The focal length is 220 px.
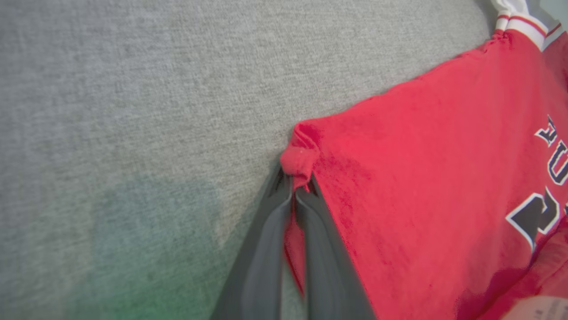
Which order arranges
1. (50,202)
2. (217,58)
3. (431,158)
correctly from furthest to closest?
(431,158)
(217,58)
(50,202)

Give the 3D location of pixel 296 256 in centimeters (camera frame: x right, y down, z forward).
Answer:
(0.5, 4.2, 8.8)

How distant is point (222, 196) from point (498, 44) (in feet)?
0.86

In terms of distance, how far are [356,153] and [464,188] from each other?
3.25 inches

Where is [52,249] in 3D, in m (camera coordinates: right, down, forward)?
(-0.073, 0.030, 0.064)

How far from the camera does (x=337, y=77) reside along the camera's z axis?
0.380 ft

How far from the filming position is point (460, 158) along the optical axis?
13.5cm

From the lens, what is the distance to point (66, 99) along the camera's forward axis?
7.4cm

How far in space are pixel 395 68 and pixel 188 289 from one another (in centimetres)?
15.5

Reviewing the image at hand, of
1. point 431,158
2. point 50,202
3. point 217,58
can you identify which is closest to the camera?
point 50,202

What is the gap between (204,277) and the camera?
0.253ft

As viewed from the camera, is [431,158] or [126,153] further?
[431,158]

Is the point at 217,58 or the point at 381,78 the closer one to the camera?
the point at 217,58

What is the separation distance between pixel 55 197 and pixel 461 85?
225mm

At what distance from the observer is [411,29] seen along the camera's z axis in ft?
0.49

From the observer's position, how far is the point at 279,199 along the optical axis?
0.08 metres

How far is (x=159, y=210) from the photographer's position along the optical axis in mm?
77

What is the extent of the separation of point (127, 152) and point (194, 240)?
0.04 meters

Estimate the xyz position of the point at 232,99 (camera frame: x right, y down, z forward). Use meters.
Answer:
(-0.022, -0.023, 0.094)

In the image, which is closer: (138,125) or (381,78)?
(138,125)

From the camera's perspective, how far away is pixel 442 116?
0.448 ft

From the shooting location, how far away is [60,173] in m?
0.07

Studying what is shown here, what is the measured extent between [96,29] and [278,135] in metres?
0.08
